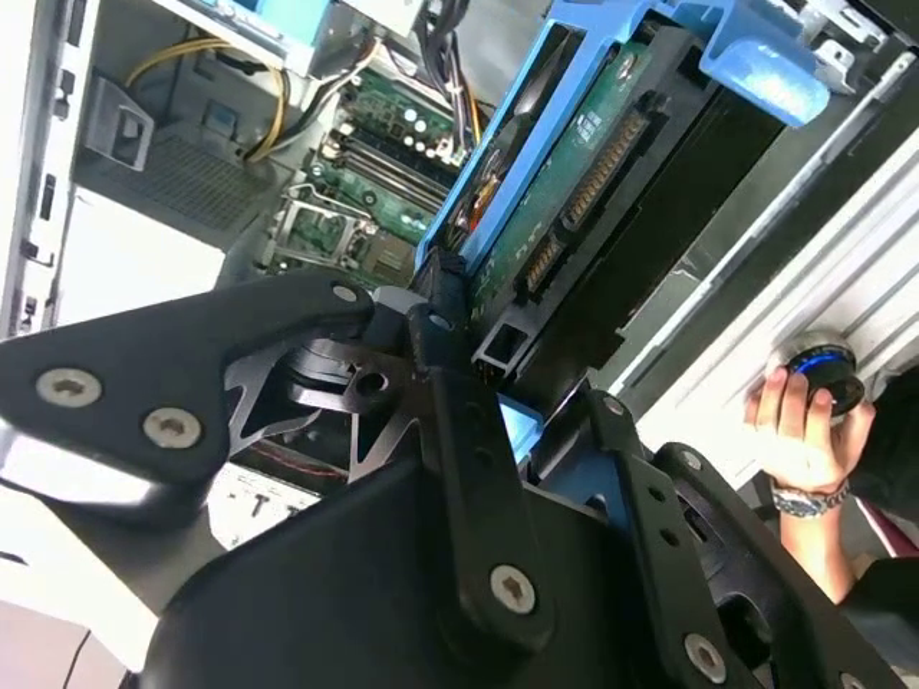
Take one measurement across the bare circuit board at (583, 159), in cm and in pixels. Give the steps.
Real span ≈ 4.9 cm
Opposite edges: (503, 289), (650, 54)
Apparent span = √((650 - 503)² + (289 - 54)²) = 277 px
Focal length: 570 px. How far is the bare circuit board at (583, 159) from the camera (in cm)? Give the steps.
Depth = focal length · real span / apparent span = 570 · 4.9 / 277 = 10.1 cm
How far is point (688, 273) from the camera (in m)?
0.316
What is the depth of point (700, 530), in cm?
10.8
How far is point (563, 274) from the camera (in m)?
0.108
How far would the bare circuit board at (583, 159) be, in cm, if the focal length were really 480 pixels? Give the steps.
Depth = focal length · real span / apparent span = 480 · 4.9 / 277 = 8.5 cm
